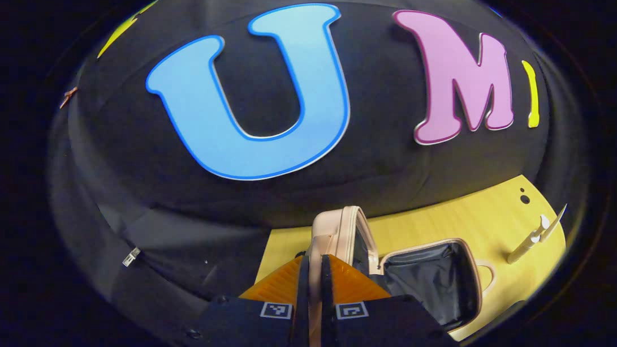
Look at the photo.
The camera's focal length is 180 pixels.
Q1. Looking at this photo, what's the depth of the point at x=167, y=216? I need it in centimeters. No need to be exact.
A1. 40 centimeters

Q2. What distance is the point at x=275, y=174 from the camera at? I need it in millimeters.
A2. 327 millimeters

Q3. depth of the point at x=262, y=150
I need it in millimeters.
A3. 290 millimeters

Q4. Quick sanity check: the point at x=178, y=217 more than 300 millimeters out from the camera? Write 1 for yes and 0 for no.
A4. 1

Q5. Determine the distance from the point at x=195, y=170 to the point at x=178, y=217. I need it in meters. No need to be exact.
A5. 0.23 meters

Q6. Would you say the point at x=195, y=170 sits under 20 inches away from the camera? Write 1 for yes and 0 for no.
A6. 1

